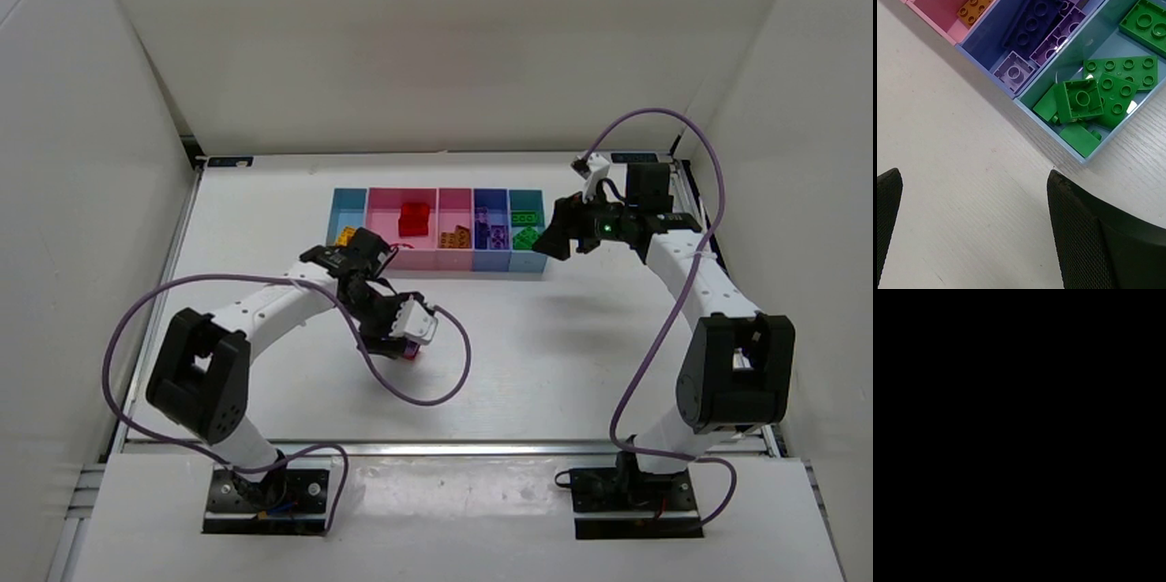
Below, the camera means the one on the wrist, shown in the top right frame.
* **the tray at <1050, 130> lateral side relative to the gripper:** right
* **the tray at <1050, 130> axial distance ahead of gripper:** 72 millimeters
